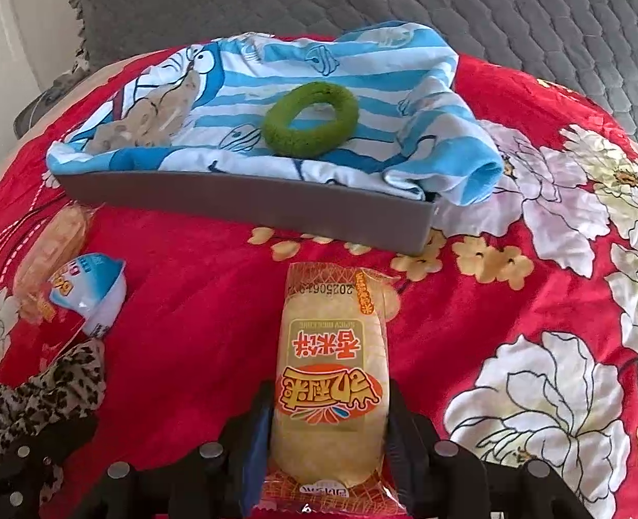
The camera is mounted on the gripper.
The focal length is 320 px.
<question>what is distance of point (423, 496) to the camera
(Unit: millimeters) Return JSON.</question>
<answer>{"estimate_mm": 57}</answer>
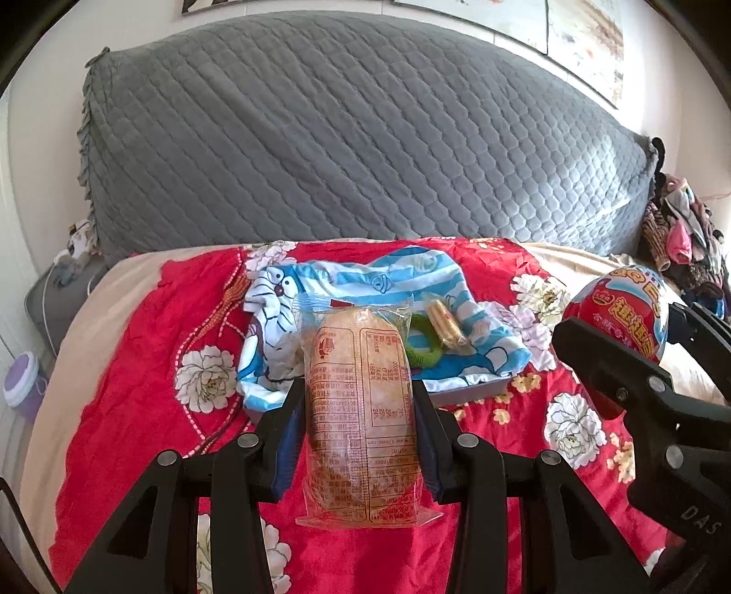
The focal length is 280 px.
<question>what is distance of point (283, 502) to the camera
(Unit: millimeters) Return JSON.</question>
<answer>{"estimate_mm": 216}</answer>
